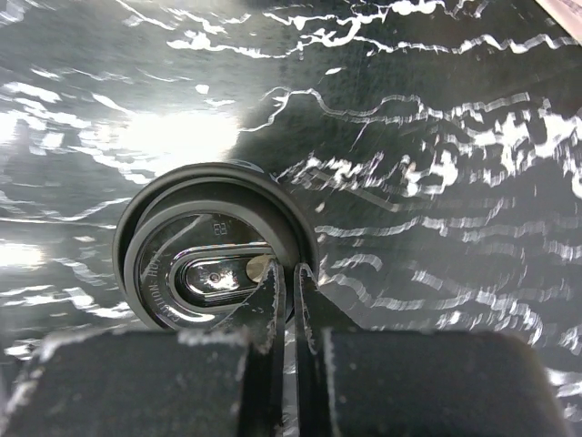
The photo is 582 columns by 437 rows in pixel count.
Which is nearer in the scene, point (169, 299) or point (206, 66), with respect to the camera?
point (169, 299)

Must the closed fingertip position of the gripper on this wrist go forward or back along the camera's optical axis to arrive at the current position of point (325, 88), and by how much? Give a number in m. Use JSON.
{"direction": "forward", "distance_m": 0.109}

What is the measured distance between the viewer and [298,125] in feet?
0.876

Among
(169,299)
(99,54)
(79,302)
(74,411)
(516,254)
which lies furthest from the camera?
(79,302)

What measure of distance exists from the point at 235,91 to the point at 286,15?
0.062 m

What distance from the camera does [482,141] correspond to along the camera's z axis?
0.268 m

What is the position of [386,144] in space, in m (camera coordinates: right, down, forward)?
(0.070, -0.059, 0.271)

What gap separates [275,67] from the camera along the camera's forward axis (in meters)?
0.254

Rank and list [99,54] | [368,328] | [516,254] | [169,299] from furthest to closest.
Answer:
1. [516,254]
2. [99,54]
3. [169,299]
4. [368,328]

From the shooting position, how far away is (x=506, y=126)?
0.867ft

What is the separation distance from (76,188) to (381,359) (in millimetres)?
317

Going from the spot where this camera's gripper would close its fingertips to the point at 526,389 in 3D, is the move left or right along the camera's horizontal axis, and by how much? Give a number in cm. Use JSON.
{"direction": "right", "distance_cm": 2.2}

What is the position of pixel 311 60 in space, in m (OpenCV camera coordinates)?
(0.012, -0.115, 0.252)

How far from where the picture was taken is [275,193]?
143 millimetres

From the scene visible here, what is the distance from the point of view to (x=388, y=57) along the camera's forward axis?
25.0 cm

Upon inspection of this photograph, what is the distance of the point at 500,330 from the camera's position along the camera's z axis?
1.070 ft

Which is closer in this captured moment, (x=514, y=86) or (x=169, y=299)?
(x=169, y=299)

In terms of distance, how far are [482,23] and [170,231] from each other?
0.248m

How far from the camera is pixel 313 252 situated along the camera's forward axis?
152 mm

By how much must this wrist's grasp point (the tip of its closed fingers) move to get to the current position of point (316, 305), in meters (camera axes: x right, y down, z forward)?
(0.008, 0.003, -0.052)

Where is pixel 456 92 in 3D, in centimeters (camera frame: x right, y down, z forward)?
(11.8, -9.4, 25.7)

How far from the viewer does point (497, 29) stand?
0.242m

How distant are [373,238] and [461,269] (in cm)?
8.3

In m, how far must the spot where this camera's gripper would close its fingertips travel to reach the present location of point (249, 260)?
0.017

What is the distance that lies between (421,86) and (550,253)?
0.598ft

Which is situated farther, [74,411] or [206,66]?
[206,66]

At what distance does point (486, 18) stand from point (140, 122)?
25.8cm
